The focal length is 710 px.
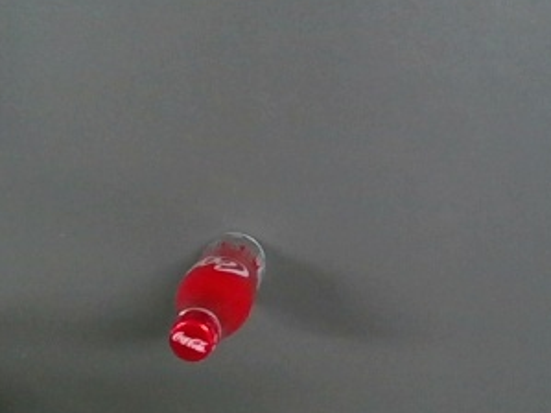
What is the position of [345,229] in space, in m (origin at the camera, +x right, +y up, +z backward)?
(0.059, -0.019, -0.594)

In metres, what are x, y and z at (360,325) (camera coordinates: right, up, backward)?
(0.074, -0.102, -0.608)

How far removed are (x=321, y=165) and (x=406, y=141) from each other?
0.236 feet

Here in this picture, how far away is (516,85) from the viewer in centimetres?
56.4

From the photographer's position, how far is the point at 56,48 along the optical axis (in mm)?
583

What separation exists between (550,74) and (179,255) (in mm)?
339

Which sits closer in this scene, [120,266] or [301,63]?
[301,63]

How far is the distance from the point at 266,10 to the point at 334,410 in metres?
0.346

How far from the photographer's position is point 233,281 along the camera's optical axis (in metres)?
0.491

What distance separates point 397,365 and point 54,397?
0.305 meters

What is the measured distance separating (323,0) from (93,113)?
0.208 m

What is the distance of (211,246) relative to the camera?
59.0 cm

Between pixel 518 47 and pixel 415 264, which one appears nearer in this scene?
pixel 518 47

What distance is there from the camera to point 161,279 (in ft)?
2.007

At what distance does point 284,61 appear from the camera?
0.572 m

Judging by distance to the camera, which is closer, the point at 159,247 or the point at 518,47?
the point at 518,47

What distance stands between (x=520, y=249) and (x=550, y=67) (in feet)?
0.499

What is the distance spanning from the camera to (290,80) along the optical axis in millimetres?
575

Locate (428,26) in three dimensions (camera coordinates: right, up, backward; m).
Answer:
(0.122, 0.143, -0.560)

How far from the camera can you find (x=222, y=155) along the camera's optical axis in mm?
589

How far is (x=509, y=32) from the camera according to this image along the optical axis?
0.557 metres
